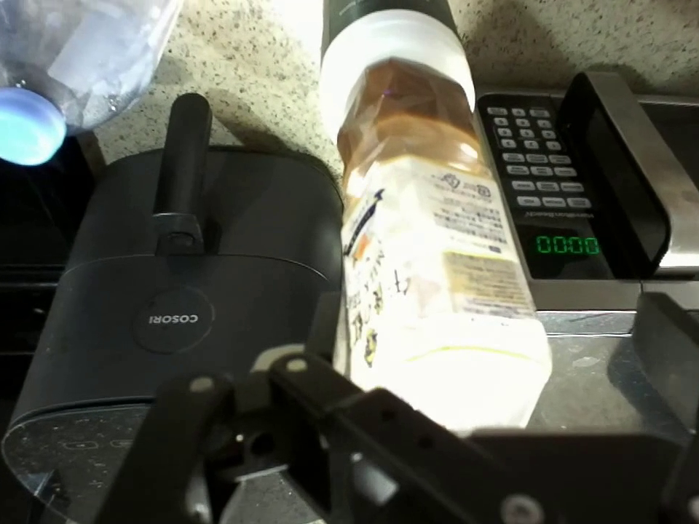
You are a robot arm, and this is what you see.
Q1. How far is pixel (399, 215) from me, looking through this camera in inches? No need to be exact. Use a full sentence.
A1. Looking through the camera, pixel (399, 215) is about 8in away.

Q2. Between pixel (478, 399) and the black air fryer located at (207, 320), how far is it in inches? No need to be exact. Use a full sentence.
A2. In the real scene, the black air fryer located at (207, 320) and pixel (478, 399) are separated by 11in, point to point.

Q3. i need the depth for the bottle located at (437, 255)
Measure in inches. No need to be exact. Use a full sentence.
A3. From where the picture was taken, the bottle located at (437, 255) is about 7in away.

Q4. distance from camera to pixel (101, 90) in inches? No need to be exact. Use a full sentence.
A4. From where the picture was taken, pixel (101, 90) is about 11in away.

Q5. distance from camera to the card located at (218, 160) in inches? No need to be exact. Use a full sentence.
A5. I'd need a view that shows the card, and this one doesn't.

